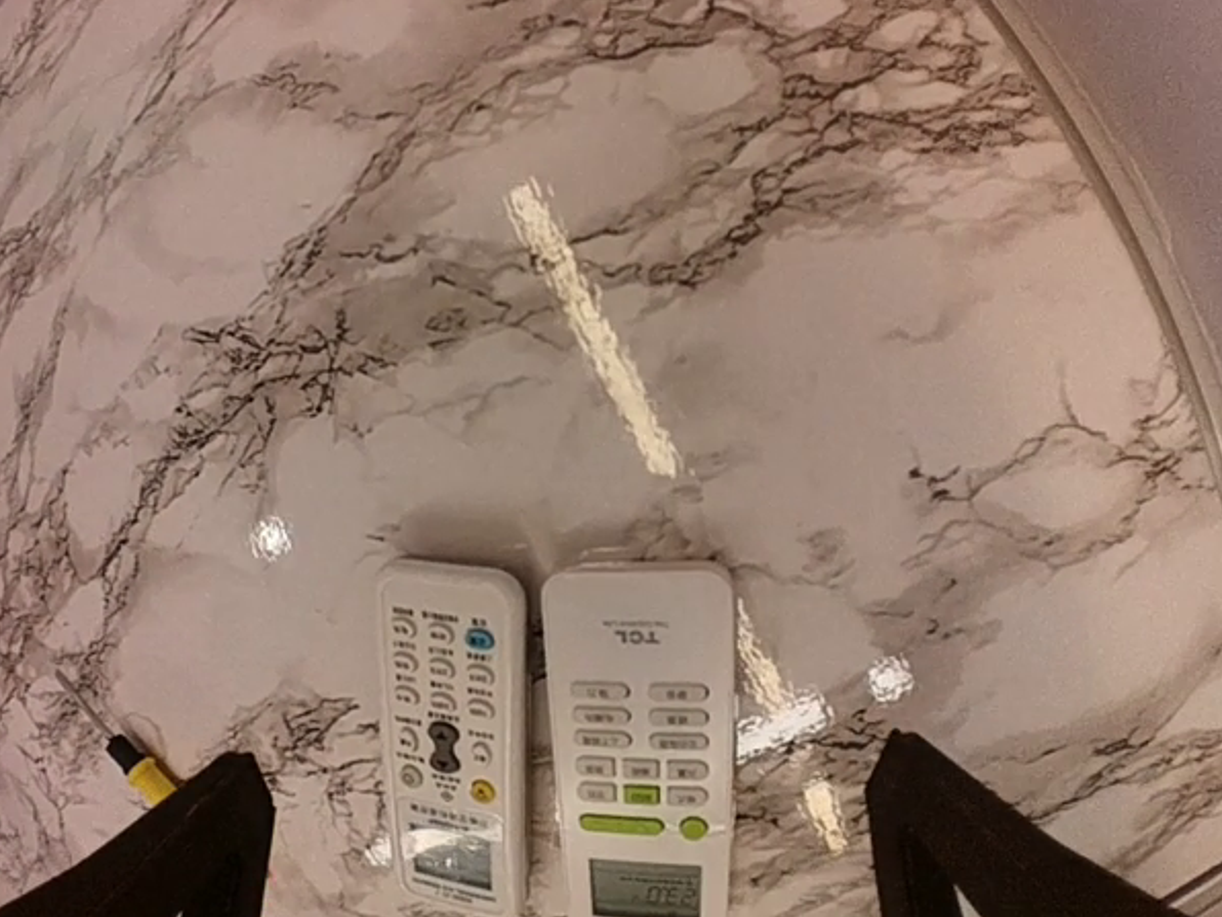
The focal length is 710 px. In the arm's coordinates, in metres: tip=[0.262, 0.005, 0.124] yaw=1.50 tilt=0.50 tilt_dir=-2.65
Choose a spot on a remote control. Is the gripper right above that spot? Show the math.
Remote control: pixel (452, 618)
Going straight down, the gripper lands at: (667, 606)
Offset right in the image: about -0.062 m
Offset up in the image: about -0.005 m
Image right, in the arm's axes = (cos(yaw), sin(yaw)) = (cos(1.50), sin(1.50)) = (0.071, 0.997)
Image up, in the arm's axes = (-sin(yaw), cos(yaw)) = (-0.997, 0.071)
Move = offset right * image right + offset up * image up = -0.062 * (0.071, 0.997) + (-0.005) * (-0.997, 0.071) = (0.001, -0.062) m
Target = tip + move = (0.262, 0.005) + (0.001, -0.062) = (0.263, -0.057) m
Length of the move = sqrt(0.001^2 + (-0.062)^2) = 0.062 m
Lined up (within 0.02 m)? 0.062 >= 0.02, so no
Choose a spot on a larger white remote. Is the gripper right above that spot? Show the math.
Larger white remote: pixel (638, 636)
Going straight down, the gripper lands at: (667, 606)
Offset right in the image: about -0.008 m
Offset up in the image: about -0.009 m
Image right, in the arm's axes = (cos(yaw), sin(yaw)) = (cos(1.50), sin(1.50)) = (0.071, 0.997)
Image up, in the arm's axes = (-sin(yaw), cos(yaw)) = (-0.997, 0.071)
Move = offset right * image right + offset up * image up = -0.008 * (0.071, 0.997) + (-0.009) * (-0.997, 0.071) = (0.008, -0.009) m
Target = tip + move = (0.262, 0.005) + (0.008, -0.009) = (0.270, -0.004) m
Length of the move = sqrt(0.008^2 + (-0.009)^2) = 0.012 m
Lined up (within 0.02 m)? 0.012 < 0.02, so yes
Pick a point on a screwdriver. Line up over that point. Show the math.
Screwdriver: pixel (142, 770)
Going straight down, the gripper lands at: (667, 606)
Offset right in the image: about -0.233 m
Offset up in the image: about -0.108 m
Image right, in the arm's axes = (cos(yaw), sin(yaw)) = (cos(1.50), sin(1.50)) = (0.071, 0.997)
Image up, in the arm's axes = (-sin(yaw), cos(yaw)) = (-0.997, 0.071)
Move = offset right * image right + offset up * image up = -0.233 * (0.071, 0.997) + (-0.108) * (-0.997, 0.071) = (0.091, -0.240) m
Target = tip + move = (0.262, 0.005) + (0.091, -0.240) = (0.353, -0.235) m
Length of the move = sqrt(0.091^2 + (-0.240)^2) = 0.257 m
Lined up before the move (within 0.02 m)? 0.257 >= 0.02, so no
